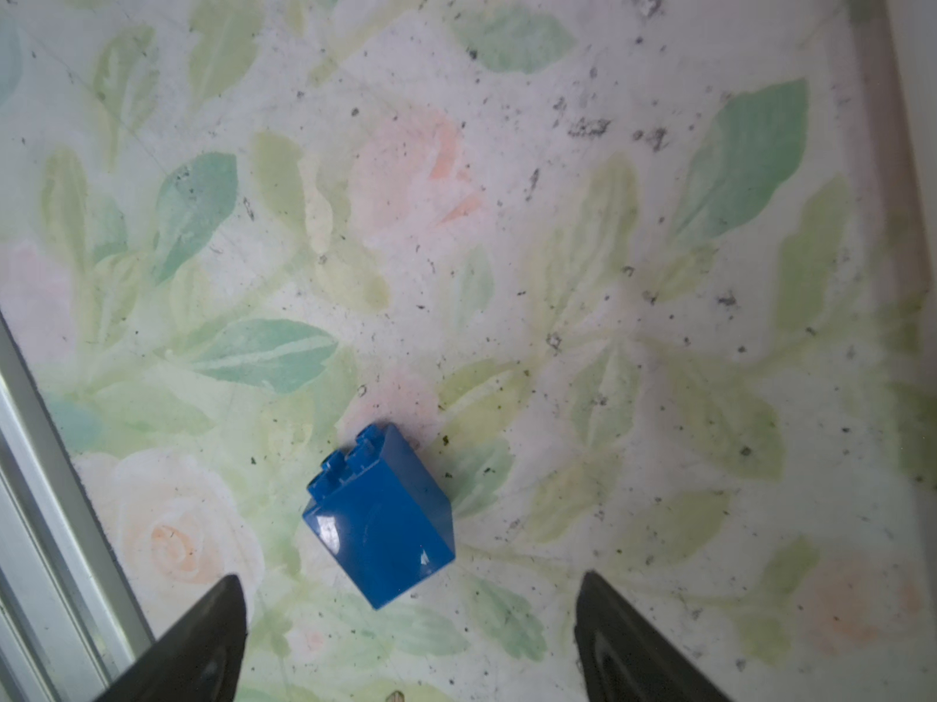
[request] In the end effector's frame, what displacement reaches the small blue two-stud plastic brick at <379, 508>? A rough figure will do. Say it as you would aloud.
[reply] left by zero inches, up by zero inches, forward by one inch
